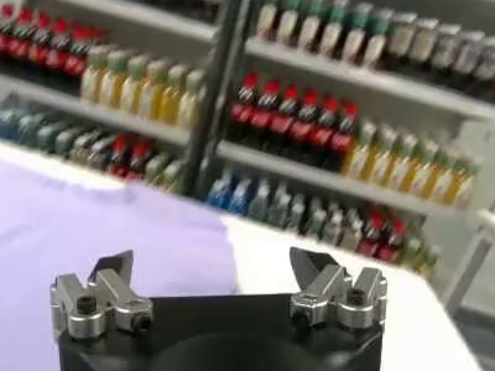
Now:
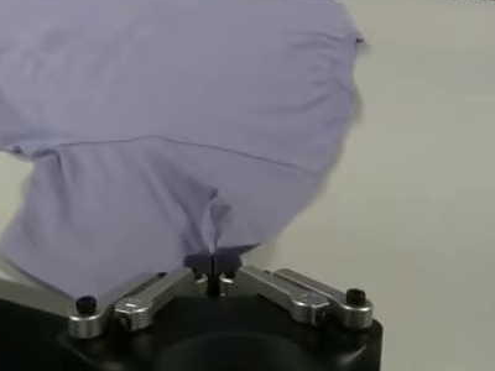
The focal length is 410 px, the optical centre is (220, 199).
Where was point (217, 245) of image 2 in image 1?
out of view
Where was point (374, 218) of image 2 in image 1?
out of view
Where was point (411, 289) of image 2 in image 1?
out of view
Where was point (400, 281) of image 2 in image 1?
out of view
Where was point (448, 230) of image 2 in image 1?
out of view
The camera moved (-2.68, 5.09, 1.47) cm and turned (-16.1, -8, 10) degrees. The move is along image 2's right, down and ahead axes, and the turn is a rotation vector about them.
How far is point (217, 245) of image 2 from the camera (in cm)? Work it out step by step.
Match in image 1: out of view, so can't triangulate
Depth by eye ≈ 26.6 cm
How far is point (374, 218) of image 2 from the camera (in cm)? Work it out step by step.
Match in image 1: out of view, so can't triangulate
Depth by eye ≈ 27.1 cm
